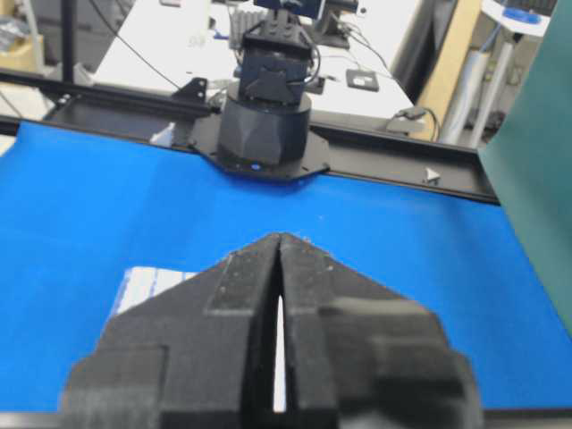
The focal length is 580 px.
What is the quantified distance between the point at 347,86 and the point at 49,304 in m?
0.895

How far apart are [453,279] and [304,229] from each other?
183 millimetres

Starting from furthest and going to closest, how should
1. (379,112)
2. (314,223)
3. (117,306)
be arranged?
(379,112) > (314,223) > (117,306)

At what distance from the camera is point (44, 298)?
535 mm

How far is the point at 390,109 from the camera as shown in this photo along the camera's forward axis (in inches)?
45.98

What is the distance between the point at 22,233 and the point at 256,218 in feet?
0.857

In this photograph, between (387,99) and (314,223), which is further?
(387,99)

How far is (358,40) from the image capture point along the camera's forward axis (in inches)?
61.94

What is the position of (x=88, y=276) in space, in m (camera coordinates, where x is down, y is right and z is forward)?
(0.053, -0.190, 0.570)

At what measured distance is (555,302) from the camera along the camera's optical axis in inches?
24.72

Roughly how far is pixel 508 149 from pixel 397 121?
385 mm

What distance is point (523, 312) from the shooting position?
62.7cm

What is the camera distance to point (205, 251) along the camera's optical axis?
0.639 meters

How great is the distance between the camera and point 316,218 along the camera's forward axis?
2.406 feet

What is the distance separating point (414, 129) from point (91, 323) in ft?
2.660

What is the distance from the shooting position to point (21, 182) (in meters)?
0.696

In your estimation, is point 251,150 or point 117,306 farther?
point 251,150

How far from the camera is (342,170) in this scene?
0.867 m

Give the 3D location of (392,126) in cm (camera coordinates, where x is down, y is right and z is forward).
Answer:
(-18.8, 21.6, 113.4)

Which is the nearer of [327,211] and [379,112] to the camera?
[327,211]

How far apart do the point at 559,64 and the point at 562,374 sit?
0.327 meters

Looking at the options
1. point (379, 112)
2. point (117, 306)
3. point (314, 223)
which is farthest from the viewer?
point (379, 112)

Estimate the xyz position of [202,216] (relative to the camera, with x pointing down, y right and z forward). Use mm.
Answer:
(-7, -95, 693)
